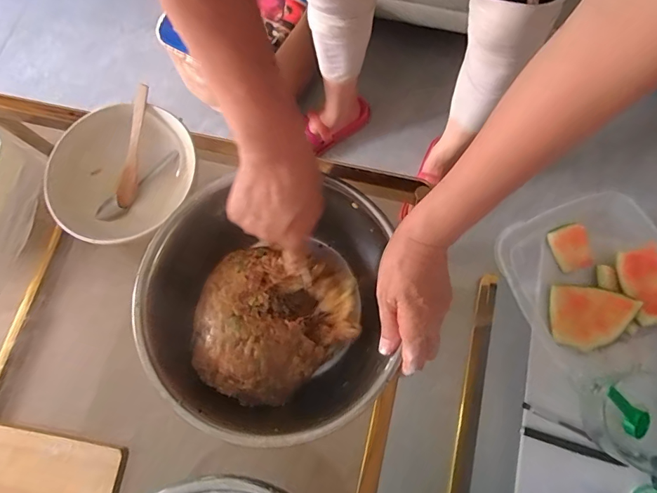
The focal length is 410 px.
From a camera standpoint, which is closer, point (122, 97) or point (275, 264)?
point (275, 264)

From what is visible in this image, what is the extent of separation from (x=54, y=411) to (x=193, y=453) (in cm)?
32.9

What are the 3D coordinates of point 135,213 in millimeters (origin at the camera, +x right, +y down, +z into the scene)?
(-259, -44, 547)

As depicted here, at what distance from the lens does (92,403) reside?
949 millimetres

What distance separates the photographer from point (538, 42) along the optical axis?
57.9 cm

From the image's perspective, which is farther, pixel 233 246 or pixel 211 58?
pixel 233 246

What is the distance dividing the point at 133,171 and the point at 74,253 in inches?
24.27

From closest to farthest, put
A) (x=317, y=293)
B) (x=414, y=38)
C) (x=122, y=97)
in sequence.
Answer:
(x=317, y=293)
(x=414, y=38)
(x=122, y=97)

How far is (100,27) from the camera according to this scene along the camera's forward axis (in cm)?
120.9

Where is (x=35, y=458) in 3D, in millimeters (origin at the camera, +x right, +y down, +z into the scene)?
(-332, 240, 461)

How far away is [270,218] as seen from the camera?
1.151ft

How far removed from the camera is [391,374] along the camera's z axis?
38.3 centimetres

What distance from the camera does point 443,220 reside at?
33.8 centimetres

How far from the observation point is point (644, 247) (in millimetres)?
538

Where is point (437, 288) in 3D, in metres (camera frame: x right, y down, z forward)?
(0.098, 0.038, 0.366)

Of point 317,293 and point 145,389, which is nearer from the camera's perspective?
point 317,293

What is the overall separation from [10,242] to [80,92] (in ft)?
2.606

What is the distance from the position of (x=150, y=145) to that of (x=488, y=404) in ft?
2.146

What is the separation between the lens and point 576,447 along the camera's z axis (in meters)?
0.503

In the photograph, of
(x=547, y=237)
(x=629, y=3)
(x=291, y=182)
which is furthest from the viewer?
(x=547, y=237)

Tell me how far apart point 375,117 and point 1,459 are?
0.951 meters

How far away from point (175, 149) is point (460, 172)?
0.392m

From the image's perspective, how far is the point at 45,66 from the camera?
3.873 ft
